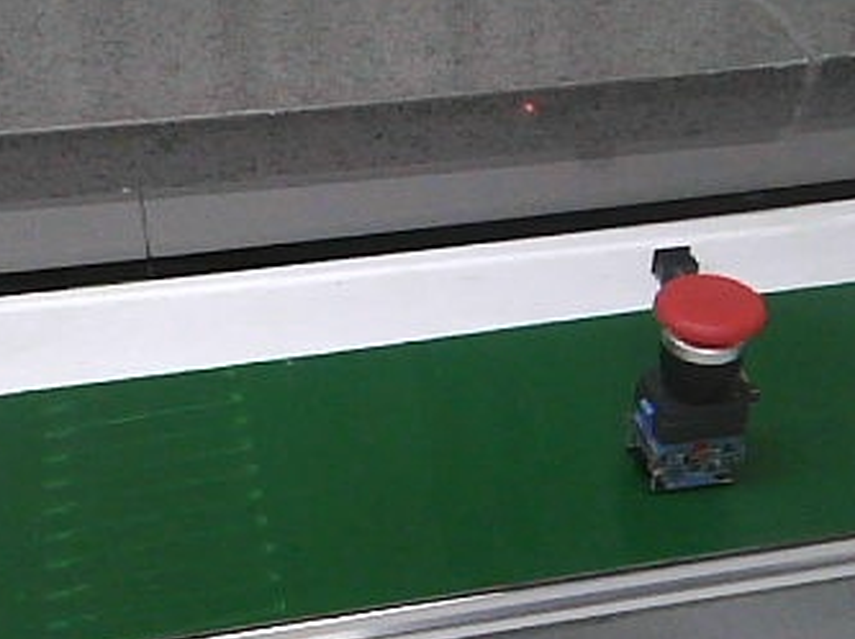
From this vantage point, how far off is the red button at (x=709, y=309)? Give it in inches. Looks like 16.8 inches.
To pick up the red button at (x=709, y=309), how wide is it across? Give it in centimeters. I'd estimate 3.6 centimeters.
